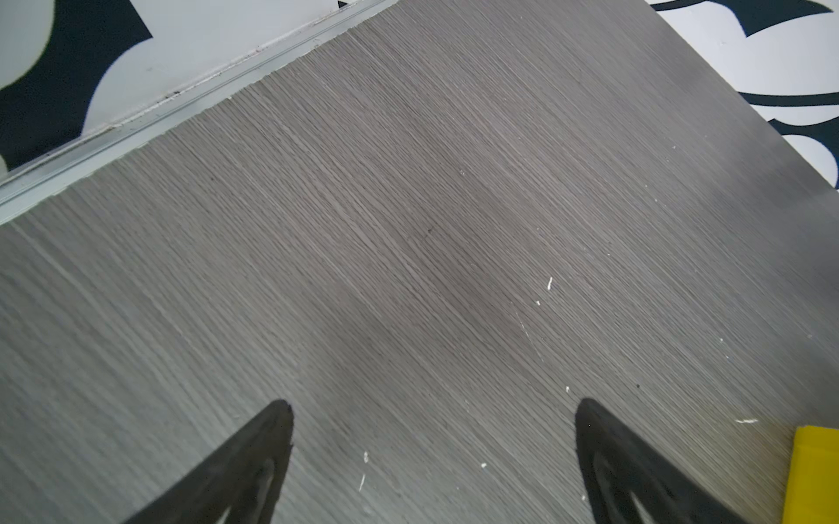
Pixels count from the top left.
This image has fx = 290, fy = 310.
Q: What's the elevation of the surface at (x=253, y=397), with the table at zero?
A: Measured up from the table, the surface at (x=253, y=397) is at 0.0 centimeters.
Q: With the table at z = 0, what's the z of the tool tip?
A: The tool tip's height over the table is 8.3 centimeters.
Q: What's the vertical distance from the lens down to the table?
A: The camera is 18.5 centimeters above the table.
